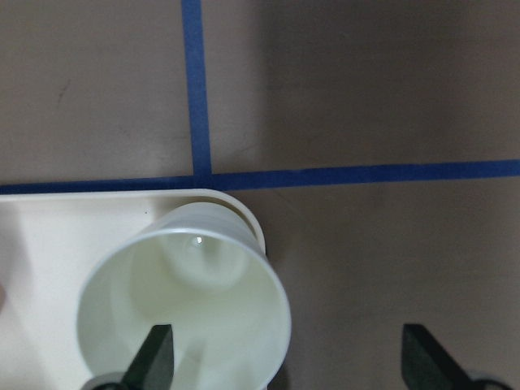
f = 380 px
Query: Along the gripper's pointing direction, would the cup lie beyond a 0.05 m advance? Answer yes or no.
Result: yes
Query: I need to point straight at the cup. How much left/right, how much up/down?
Result: left: 0.051 m and up: 0.006 m
